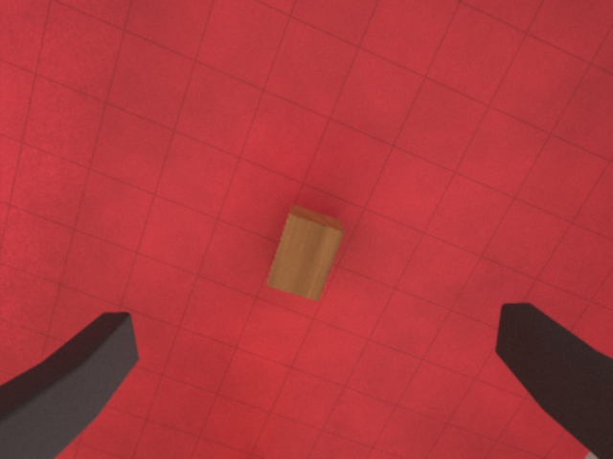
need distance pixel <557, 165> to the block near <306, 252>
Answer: 0.154m.
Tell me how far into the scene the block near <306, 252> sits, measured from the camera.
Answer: 0.197m.
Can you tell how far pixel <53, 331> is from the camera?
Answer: 0.241m.
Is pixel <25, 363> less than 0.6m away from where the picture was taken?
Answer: Yes.
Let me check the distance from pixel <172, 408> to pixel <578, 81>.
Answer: 0.323m.
